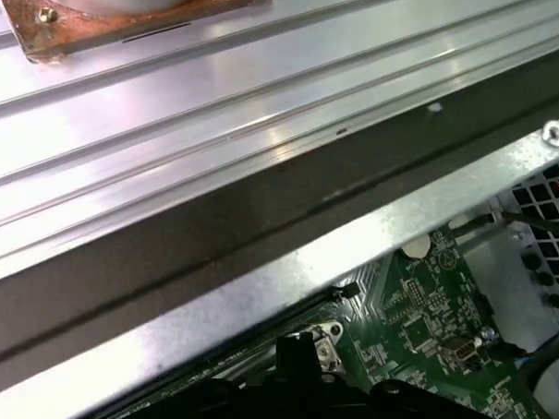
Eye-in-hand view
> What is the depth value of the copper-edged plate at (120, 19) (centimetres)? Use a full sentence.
Seen from the camera, the copper-edged plate at (120, 19) lies at a depth of 21.3 cm.
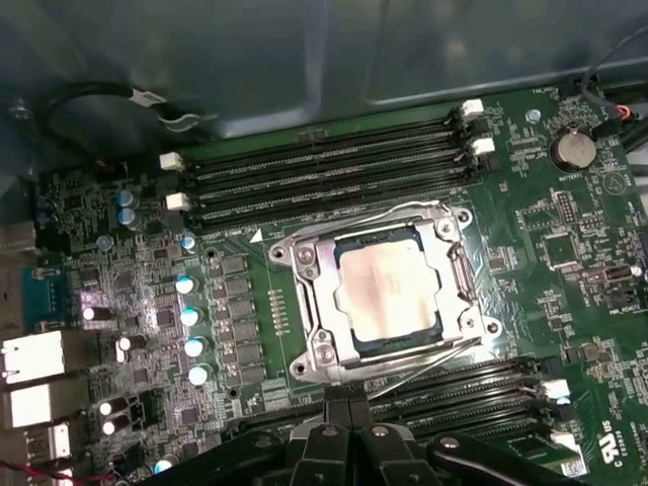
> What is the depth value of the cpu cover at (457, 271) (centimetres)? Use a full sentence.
Seen from the camera, the cpu cover at (457, 271) lies at a depth of 19.2 cm.
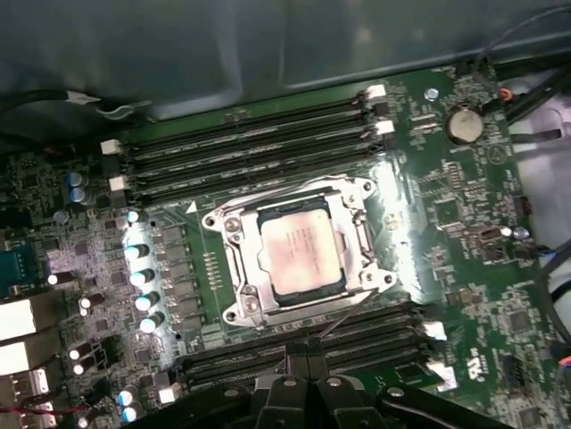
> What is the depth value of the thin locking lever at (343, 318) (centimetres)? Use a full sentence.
Seen from the camera, the thin locking lever at (343, 318) lies at a depth of 20.5 cm.
